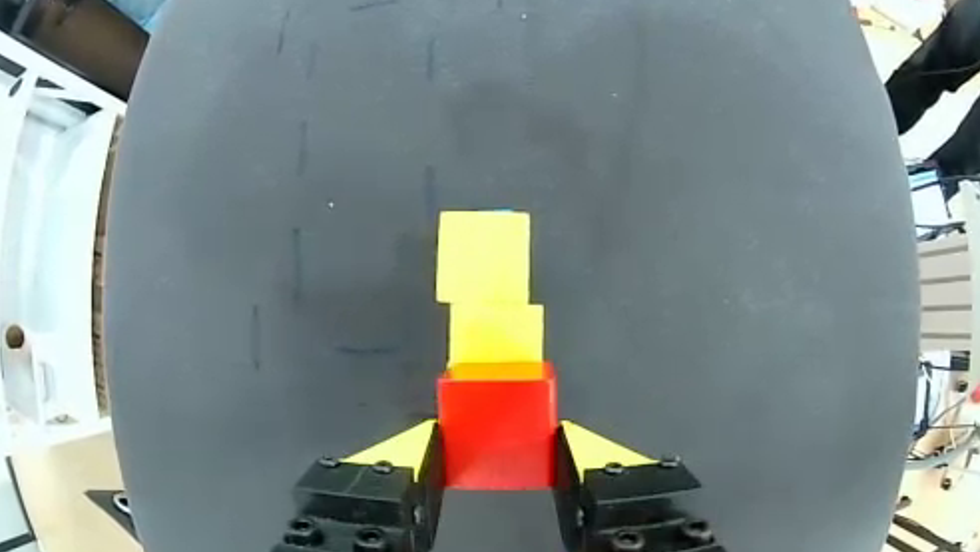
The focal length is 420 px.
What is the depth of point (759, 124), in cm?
22.9
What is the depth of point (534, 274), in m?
0.23
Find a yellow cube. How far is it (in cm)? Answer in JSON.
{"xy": [485, 248], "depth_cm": 13.8}
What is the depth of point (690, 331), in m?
0.22
